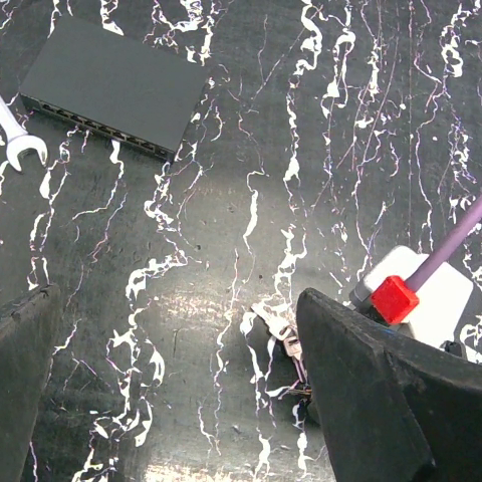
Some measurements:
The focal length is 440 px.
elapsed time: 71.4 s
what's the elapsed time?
The elapsed time is 71.4 s.
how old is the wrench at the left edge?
The photo can't show how old the wrench is, so I can't tell.
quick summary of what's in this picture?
A gripper's dark fingers are over a black marbled surface with a flat dark box, part of a wrench, a small metallic item near the fingers, and a rod with a red block by a white object.
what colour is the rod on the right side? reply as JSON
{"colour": "purple"}
